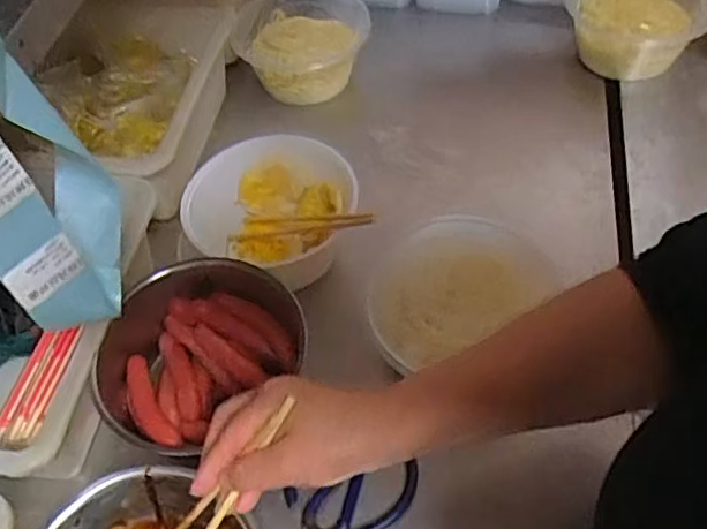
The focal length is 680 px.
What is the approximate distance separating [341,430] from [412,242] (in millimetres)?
249

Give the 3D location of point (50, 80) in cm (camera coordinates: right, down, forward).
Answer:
(-36.1, -21.9, 79.9)

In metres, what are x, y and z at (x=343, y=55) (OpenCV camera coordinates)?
(-0.012, -0.243, 0.791)

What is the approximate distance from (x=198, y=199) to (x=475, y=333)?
0.315 metres

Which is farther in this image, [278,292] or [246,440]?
[278,292]

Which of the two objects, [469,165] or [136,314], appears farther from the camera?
[469,165]

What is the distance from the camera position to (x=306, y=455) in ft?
1.315

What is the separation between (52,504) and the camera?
0.599m

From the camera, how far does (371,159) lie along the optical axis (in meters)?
0.782

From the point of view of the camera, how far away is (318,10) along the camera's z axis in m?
0.862

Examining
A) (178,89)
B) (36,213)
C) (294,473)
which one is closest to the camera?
(36,213)

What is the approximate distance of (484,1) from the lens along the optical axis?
94.7 centimetres

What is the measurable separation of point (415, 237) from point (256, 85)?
0.391 meters

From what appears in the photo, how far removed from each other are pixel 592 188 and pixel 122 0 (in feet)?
1.917

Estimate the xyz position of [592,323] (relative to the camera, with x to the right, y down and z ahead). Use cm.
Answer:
(14.8, 3.6, 43.0)

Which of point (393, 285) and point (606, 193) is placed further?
point (606, 193)

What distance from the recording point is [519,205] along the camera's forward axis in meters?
0.747

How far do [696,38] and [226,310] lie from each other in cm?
61.7

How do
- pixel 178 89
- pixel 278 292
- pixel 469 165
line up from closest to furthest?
pixel 278 292 < pixel 469 165 < pixel 178 89

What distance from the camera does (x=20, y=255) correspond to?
358mm

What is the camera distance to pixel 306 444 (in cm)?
40.1

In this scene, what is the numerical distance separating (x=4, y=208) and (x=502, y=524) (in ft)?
1.795

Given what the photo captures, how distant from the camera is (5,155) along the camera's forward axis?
326mm
